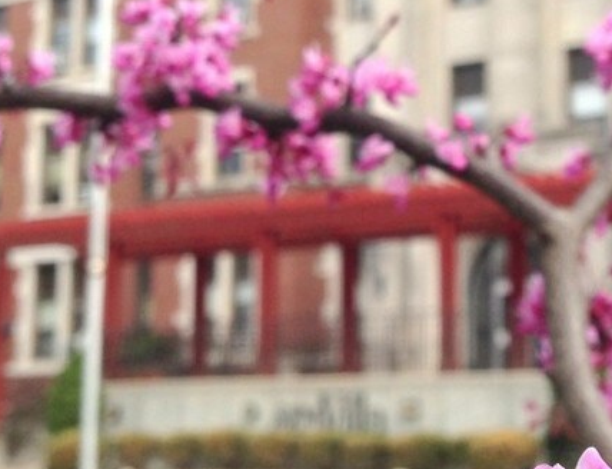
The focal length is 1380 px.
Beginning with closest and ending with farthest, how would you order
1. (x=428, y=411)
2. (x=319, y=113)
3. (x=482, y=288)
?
(x=319, y=113), (x=428, y=411), (x=482, y=288)

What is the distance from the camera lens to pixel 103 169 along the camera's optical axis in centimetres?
566

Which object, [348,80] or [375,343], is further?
[375,343]

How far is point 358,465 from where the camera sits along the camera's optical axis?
77.1 ft

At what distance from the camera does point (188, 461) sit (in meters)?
25.7

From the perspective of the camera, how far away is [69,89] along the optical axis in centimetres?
523

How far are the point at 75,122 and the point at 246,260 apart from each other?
26099 mm

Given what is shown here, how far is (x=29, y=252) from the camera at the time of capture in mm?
35304

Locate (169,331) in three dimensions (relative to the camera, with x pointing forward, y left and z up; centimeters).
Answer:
(3152, 303, -214)

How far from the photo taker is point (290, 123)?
15.9ft

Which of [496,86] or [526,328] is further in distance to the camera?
[496,86]

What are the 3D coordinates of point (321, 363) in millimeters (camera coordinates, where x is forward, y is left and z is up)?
(28625, -320, -2643)

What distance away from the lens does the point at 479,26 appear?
94.3ft

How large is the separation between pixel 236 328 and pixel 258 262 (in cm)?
275

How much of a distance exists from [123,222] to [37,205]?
7.64m

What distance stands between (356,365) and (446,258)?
3754 millimetres

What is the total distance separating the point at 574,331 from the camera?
4.07m

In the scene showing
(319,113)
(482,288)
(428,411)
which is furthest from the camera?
(482,288)

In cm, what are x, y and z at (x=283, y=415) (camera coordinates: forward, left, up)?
(2570, 39, -330)

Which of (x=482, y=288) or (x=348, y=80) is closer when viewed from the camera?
(x=348, y=80)

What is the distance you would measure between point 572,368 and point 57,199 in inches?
1273

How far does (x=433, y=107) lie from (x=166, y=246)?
6.32 m

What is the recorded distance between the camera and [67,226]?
1152 inches
